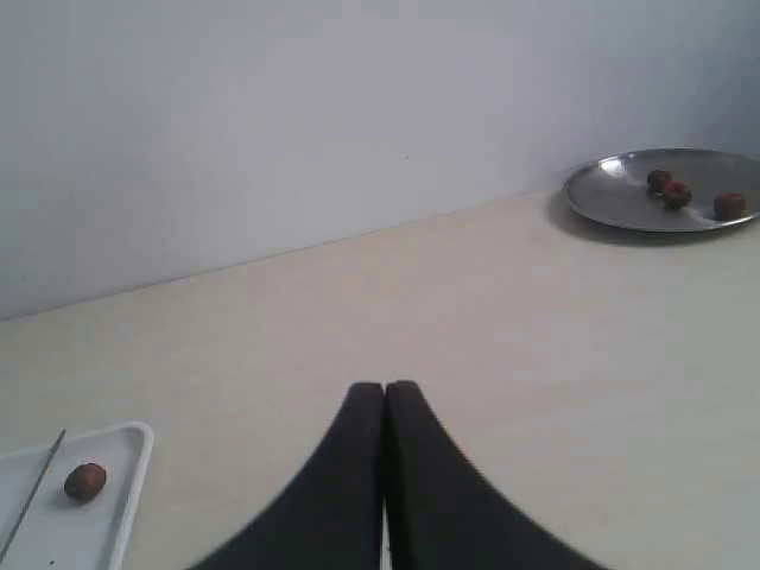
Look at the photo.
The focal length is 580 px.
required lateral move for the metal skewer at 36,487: Left.
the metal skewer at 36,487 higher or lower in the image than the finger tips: Lower.
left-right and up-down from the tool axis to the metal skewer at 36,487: Left: 0.231 m and down: 0.210 m.
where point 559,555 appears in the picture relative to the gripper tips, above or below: Below.
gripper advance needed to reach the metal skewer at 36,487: 0.225 m.
